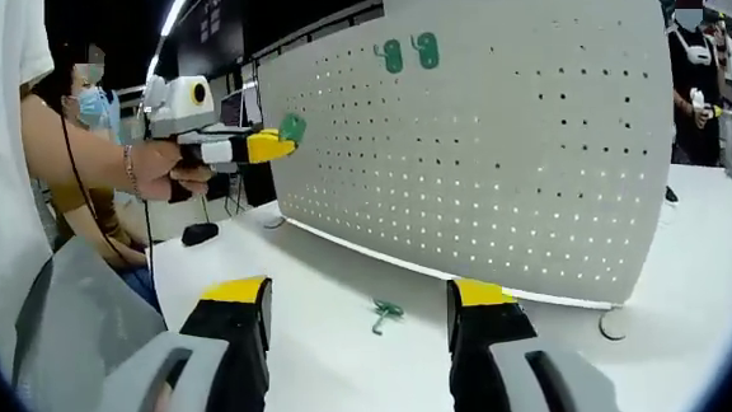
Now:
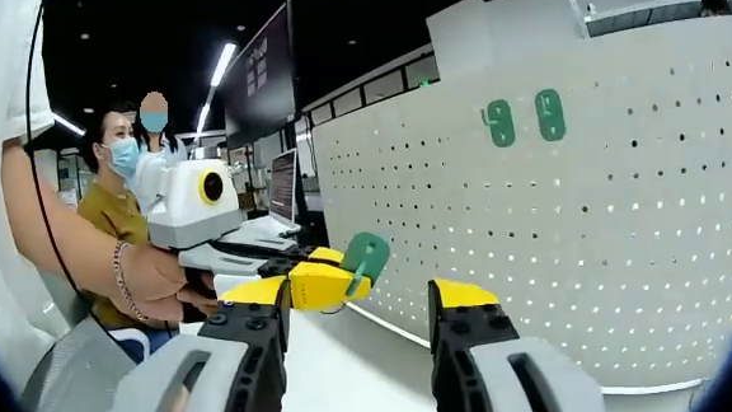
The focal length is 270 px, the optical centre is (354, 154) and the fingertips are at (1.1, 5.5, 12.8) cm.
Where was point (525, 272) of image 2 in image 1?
[451, 194]
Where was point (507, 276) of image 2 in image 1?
[436, 197]
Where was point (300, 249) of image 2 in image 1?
[253, 130]
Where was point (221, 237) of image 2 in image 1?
[203, 128]
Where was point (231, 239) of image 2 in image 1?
[209, 129]
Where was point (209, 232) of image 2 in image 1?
[195, 123]
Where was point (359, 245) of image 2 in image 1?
[288, 121]
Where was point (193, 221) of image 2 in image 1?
[187, 115]
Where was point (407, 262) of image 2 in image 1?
[342, 184]
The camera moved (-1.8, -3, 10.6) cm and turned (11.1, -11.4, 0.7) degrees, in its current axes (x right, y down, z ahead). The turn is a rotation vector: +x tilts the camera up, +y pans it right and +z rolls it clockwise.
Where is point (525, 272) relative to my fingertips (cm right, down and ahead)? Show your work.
Same point in image 1: (451, 194)
Lens distortion: too large to triangulate
Depth by eye ≈ 21.3 cm
Right of the camera ≈ 17.4 cm
Down from the camera ≈ 12.0 cm
Offset = (right, down, depth) - fingertips = (17.4, 12.0, 21.3) - (1.1, 5.5, 12.8) = (16.3, 6.5, 8.5) cm
Between the fingers? no
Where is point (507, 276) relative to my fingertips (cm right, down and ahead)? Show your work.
Same point in image 1: (436, 197)
Lens distortion: too large to triangulate
Depth by eye ≈ 23.0 cm
Right of the camera ≈ 16.2 cm
Down from the camera ≈ 12.9 cm
Offset = (right, down, depth) - fingertips = (16.2, 12.9, 23.0) - (1.1, 5.5, 12.8) = (15.1, 7.4, 10.2) cm
Between the fingers? no
